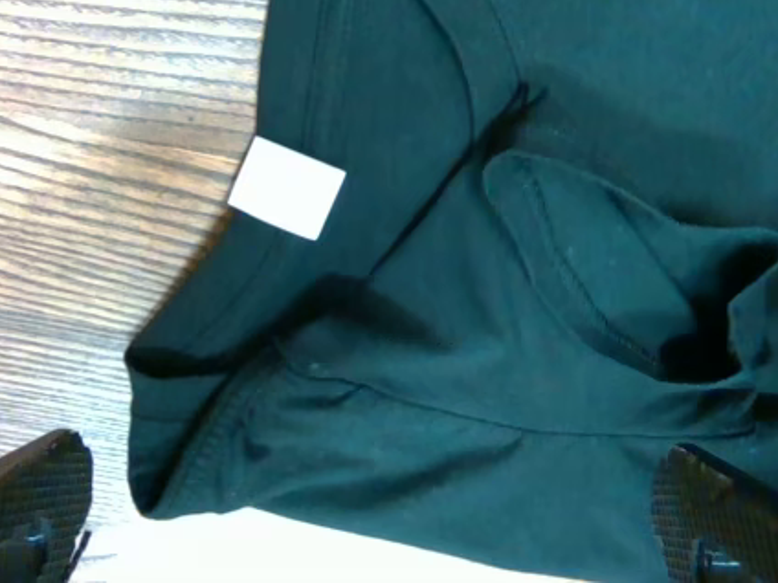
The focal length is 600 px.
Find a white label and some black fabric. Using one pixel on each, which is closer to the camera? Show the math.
White label: pixel (287, 186), depth ≈ 21.6 cm
Black fabric: pixel (424, 380), depth ≈ 23.9 cm
Comparison: 21.6 < 23.9
Closer: white label
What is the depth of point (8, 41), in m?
0.196
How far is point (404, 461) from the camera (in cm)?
25.2
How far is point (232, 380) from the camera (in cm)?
23.1
